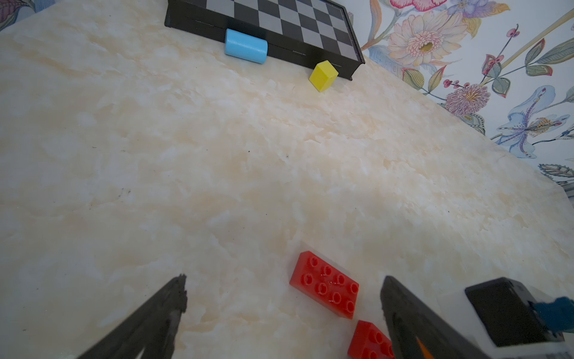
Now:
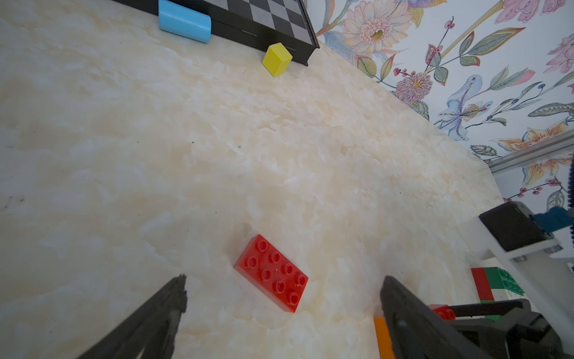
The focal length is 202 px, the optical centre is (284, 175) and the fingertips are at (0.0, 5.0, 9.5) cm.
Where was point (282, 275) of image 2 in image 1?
[323, 277]
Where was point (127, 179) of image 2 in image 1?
[199, 180]
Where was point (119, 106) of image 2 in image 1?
[194, 120]
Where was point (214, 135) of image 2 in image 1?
[266, 145]
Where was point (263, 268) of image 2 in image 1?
[304, 271]
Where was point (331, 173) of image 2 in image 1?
[372, 185]
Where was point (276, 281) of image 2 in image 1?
[318, 283]
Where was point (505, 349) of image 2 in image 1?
out of view
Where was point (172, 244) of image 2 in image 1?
[231, 238]
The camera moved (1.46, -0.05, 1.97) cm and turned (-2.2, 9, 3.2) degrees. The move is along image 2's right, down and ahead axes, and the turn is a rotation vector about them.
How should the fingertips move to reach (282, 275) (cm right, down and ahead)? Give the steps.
Match in image 1: (323, 277)
Lens distortion: small, but non-square pixels can throw off triangulation
Depth: about 18.2 cm
Right of the camera: about -0.1 cm
Down from the camera: about 8.5 cm
Offset = (right, down, depth) - fingertips = (-0.1, 8.5, 18.2) - (0.0, 5.0, 9.5) = (-0.1, 3.5, 8.7) cm
If I closed now, would that point be between the fingertips? no
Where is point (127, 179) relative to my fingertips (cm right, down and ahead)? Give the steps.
Match in image 1: (199, 180)
Lens distortion: small
With the camera's turn undone = (199, 180) rotated by (2.2, -9, -3.2) degrees = (159, 178)
Shift in x = 159 - 127 = 32 px
Pixels from centre = 159 - 284 = -125 px
Depth = (focal length * move right - pixels from centre * move ahead) / shift = (202 * 1.46 - (-125) * 1.97) / 32 = (294.92 - (-246.25)) / 32 = 541.17 / 32 = 16.9 cm
Right of the camera = (x - centre x) * depth / focal length = (127 - 284) * 16.9 / 202 = -13.1 cm
Down from the camera = (y - centre y) * depth / focal length = (179 - 175) * 16.9 / 202 = 0.3 cm
Offset = (right, down, depth) - fingertips = (-13.1, 0.3, 16.9) - (0.0, 5.0, 9.5) = (-13.1, -4.7, 7.4) cm
If I closed now, would that point be between the fingertips? no
